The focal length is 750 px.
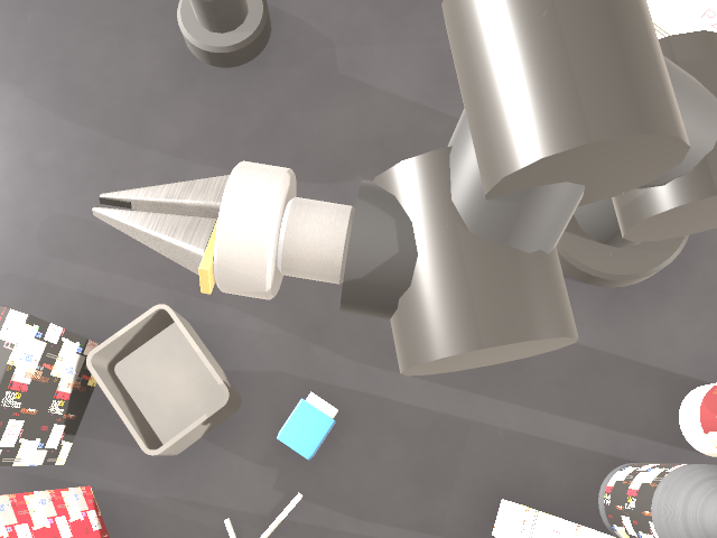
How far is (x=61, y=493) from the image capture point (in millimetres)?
560

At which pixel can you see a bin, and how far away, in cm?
[163,381], 64.2 cm

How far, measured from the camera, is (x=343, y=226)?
42.2cm

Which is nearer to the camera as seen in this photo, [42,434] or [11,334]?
[11,334]

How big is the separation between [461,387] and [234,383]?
0.194 metres

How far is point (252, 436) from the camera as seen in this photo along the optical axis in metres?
0.634

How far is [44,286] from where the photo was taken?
0.666 m

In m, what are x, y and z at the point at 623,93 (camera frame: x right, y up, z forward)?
(0.119, 0.079, 0.338)

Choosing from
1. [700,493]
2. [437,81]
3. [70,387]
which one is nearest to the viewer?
[700,493]

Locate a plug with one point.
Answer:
(308,425)

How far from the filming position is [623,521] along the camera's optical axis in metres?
0.564

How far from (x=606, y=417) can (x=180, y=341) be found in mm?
370

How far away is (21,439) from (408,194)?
1.113ft

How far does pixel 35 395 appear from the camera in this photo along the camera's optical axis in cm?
53.7

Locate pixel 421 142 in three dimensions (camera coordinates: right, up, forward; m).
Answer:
(0.059, 0.117, 0.698)

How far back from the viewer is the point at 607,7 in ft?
1.146

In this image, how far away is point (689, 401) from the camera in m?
0.624

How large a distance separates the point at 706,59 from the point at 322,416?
0.390 meters

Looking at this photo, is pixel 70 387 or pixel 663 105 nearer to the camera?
pixel 663 105
